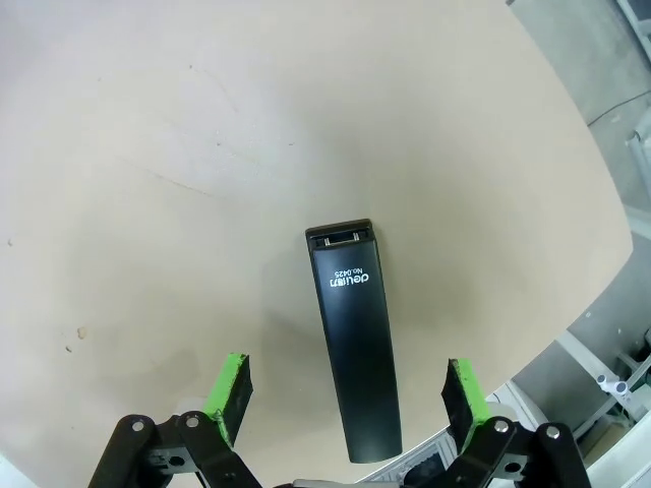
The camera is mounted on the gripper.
With the surface at [170, 48] as zero, what's the depth of the surface at [373, 469]?
1: 0.22m
2: 0.07m
3: 0.12m
2
How far from the camera would you say the surface at [116, 322] is?
1: 0.20m
2: 0.28m
3: 0.14m
4: 0.10m
1
Depth to the surface at [52, 161], please.
1: 0.17m
2: 0.10m
1
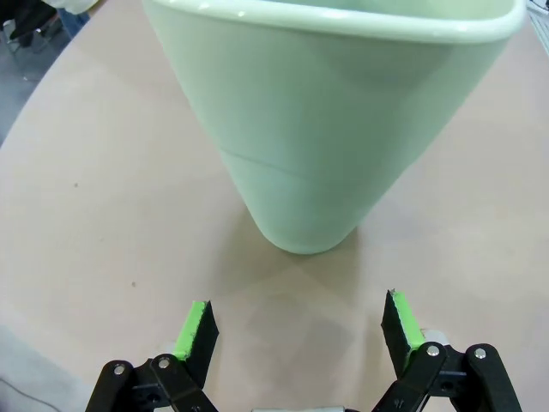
With the surface at [73, 342] as zero, what's the depth of the surface at [526, 67]?
1: 0.16m
2: 0.33m
3: 0.08m
3
How far from the camera would you say the surface at [125, 182] is?
1: 0.12m
2: 0.20m
3: 0.35m
4: 0.07m
2
Depth to the surface at [111, 28], please.
1: 0.27m
2: 0.13m
1
